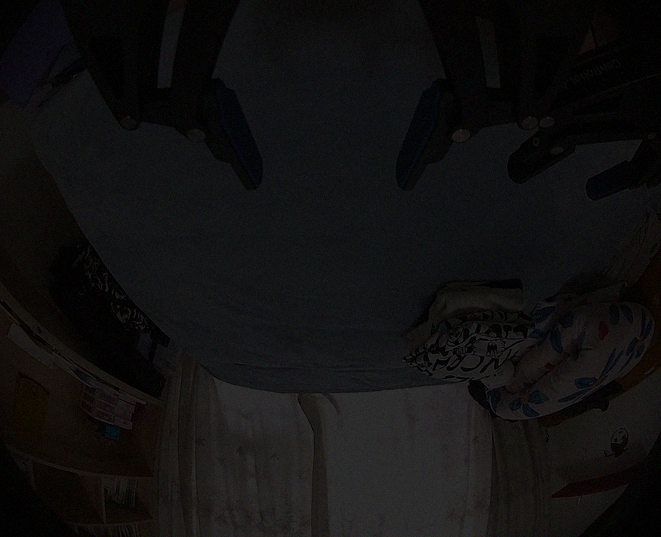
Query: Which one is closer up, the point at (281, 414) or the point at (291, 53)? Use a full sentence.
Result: Of the point at (291, 53) and the point at (281, 414), the one nearer the lens is the point at (291, 53).
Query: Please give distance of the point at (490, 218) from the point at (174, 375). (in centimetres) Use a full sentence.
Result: The point at (490, 218) and the point at (174, 375) are 159.9 cm apart.
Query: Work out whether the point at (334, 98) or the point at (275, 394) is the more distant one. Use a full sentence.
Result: For the point at (334, 98) versus the point at (275, 394), the deeper object is the point at (275, 394).
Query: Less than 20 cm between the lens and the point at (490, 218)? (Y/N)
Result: N
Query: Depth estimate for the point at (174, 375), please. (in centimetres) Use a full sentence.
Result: The camera sees the point at (174, 375) at a depth of 113.4 cm.
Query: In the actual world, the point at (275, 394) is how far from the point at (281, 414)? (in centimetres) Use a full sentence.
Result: A straight line from the point at (275, 394) to the point at (281, 414) would be 12.1 cm long.
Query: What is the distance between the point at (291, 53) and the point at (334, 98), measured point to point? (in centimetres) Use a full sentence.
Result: distance from the point at (291, 53) to the point at (334, 98) is roughly 7.6 cm
